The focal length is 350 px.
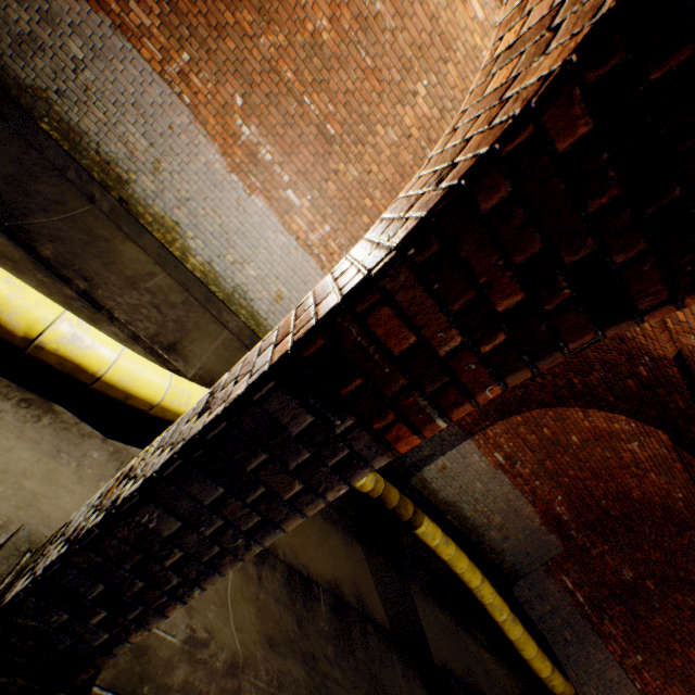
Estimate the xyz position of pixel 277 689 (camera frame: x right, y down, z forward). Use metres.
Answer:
(-0.47, 2.28, 2.32)

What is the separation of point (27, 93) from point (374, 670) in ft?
26.6

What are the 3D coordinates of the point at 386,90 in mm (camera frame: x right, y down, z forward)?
(475, -3167, 4285)

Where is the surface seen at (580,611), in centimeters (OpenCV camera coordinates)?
(557, 633, 831)

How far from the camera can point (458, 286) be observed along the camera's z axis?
87 centimetres

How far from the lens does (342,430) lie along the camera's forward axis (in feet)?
3.34

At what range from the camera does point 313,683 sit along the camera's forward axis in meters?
2.64

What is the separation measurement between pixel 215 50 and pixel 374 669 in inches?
298

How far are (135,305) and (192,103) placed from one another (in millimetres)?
2892

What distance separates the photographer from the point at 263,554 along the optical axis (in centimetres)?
353

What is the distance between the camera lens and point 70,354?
8.75ft

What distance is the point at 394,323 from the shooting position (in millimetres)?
902

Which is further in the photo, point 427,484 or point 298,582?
point 427,484

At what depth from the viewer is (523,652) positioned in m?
7.14

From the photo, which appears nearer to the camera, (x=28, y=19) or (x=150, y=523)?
(x=150, y=523)

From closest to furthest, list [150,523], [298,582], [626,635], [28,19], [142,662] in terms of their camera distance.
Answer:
[150,523], [142,662], [298,582], [28,19], [626,635]

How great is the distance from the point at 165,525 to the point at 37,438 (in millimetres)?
2191

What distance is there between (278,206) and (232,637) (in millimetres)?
5124

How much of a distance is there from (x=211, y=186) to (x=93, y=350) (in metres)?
3.42

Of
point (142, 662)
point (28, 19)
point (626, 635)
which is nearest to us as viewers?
point (142, 662)

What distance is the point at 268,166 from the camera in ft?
16.9

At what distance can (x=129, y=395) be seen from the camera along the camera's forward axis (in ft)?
9.79

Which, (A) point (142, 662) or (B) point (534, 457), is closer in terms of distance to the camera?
(A) point (142, 662)
